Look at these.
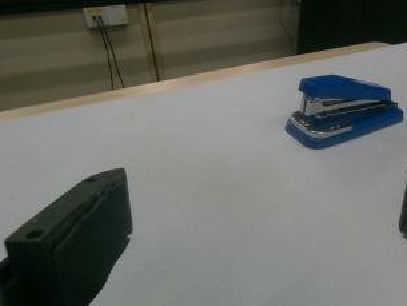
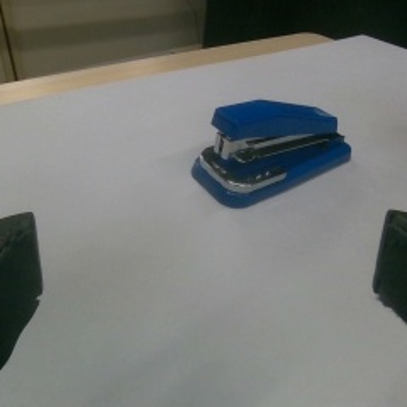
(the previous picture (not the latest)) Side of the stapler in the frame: right.
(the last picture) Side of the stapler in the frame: right.
